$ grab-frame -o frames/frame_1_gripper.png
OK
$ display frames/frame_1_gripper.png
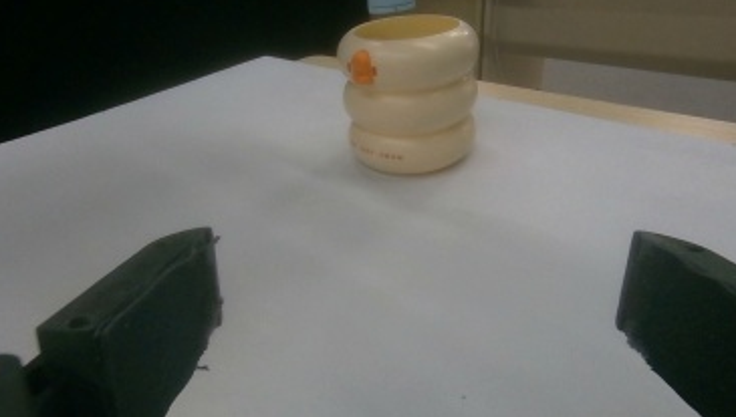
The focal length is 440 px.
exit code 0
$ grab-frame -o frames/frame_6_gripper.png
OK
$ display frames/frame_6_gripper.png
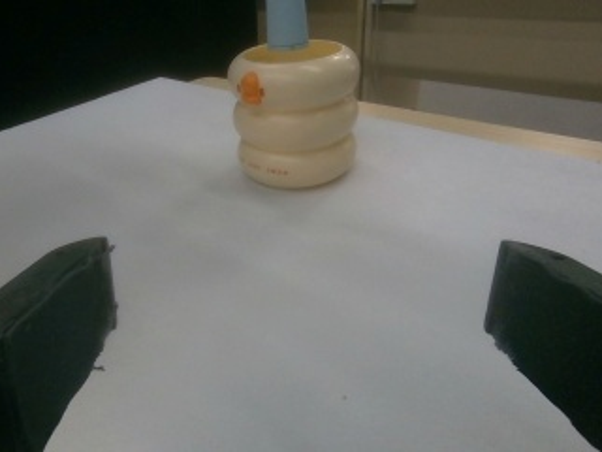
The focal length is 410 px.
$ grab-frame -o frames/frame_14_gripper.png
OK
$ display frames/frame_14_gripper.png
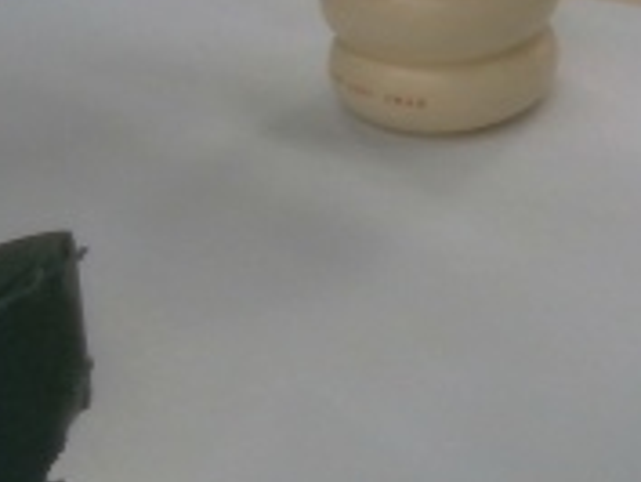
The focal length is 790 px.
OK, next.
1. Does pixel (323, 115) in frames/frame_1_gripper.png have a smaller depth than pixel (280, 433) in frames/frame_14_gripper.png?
no
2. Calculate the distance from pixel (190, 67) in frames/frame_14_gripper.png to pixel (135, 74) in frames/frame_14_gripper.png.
2.9 centimeters
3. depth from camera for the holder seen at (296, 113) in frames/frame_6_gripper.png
30.0 centimeters
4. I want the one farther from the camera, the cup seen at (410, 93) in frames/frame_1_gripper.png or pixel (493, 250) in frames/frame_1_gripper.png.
the cup seen at (410, 93) in frames/frame_1_gripper.png
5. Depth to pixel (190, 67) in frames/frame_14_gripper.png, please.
41.5 centimeters
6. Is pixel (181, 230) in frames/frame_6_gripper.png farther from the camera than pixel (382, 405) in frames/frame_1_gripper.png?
yes
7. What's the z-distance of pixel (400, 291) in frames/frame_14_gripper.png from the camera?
25.7 centimeters
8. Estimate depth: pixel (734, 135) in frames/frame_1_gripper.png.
37.8 centimeters
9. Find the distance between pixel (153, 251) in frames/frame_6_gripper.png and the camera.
27.7 centimeters
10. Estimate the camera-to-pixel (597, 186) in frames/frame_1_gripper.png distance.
30.1 centimeters
